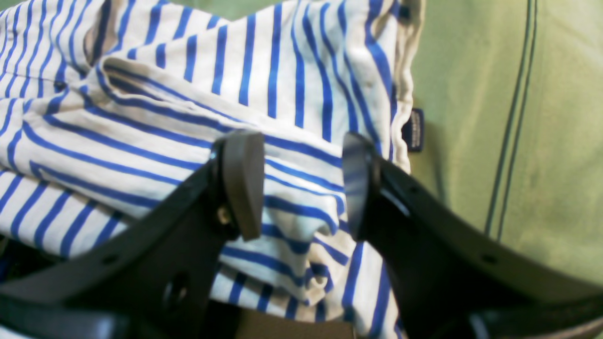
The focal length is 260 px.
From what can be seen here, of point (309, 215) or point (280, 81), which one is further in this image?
point (280, 81)

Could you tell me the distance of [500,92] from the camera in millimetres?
191

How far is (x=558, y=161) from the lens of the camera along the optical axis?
0.181 meters

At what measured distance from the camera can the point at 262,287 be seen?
15.5 centimetres

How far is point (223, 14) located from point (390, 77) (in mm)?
144

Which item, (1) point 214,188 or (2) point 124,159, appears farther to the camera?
(2) point 124,159

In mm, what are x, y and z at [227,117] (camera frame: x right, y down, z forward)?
(-48, -34, 167)

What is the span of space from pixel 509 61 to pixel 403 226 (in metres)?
0.203

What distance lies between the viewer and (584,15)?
202 millimetres

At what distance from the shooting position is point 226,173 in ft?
0.270

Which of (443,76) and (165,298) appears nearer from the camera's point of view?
(165,298)

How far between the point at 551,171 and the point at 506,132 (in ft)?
0.132

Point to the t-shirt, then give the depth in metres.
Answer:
[142,118], 0.169 metres

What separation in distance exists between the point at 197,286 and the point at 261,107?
122mm

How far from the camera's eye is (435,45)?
0.198m

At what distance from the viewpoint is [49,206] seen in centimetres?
16.4

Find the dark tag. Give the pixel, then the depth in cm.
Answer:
(414, 129), 18.5 cm

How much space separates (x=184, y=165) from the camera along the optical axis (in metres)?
0.164

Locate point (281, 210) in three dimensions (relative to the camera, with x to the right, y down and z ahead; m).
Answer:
(-0.011, 0.022, 0.136)
